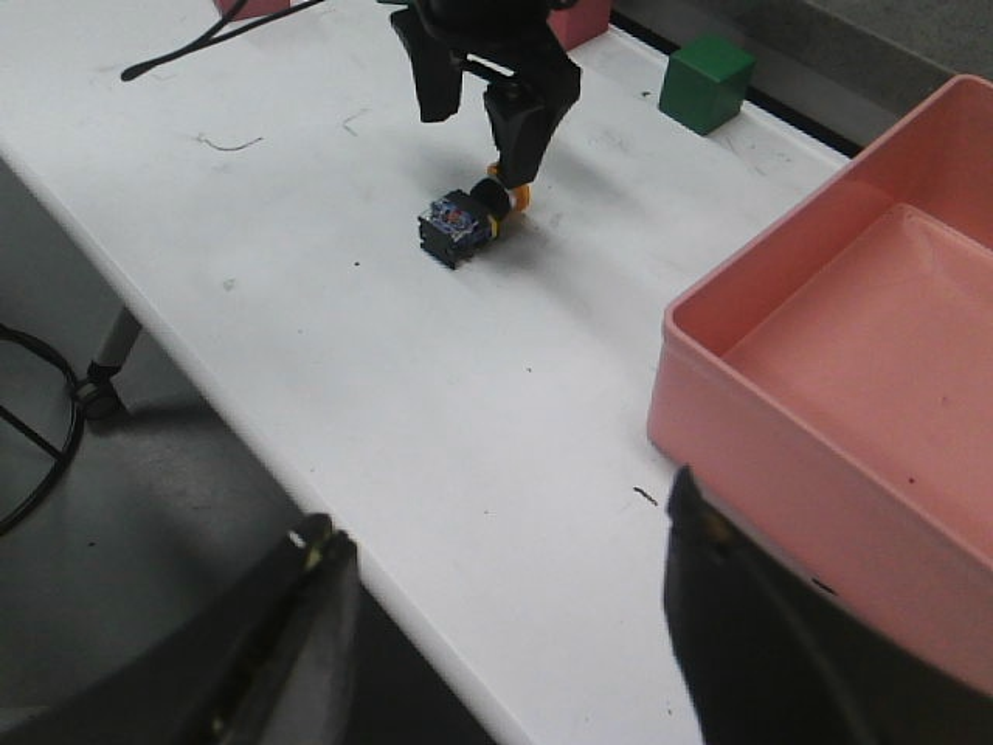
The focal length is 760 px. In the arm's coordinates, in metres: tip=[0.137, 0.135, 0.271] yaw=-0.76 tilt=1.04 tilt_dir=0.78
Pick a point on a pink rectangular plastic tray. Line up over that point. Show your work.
Pink rectangular plastic tray: at (826, 381)
Going straight down, the gripper lands: below the picture
Error right in the picture ≈ 0.207 m
Error up in the picture ≈ 0.227 m
Picture right, in the arm's axes = (cos(yaw), sin(yaw)) = (cos(-0.76), sin(-0.76)) = (0.725, -0.689)
Picture up, in the arm's axes = (-sin(yaw), cos(yaw)) = (0.689, 0.725)
Move = error right · picture right + error up · picture up = 0.207 · (0.725, -0.689) + 0.227 · (0.689, 0.725) = (0.306, 0.022) m
New position = tip + move = (0.137, 0.135) + (0.306, 0.022) = (0.443, 0.157) m
Distance to move = √(0.306² + 0.022²) = 0.307 m
Lined up before the move (within 0.02 m)? 0.307 ≥ 0.02, so no
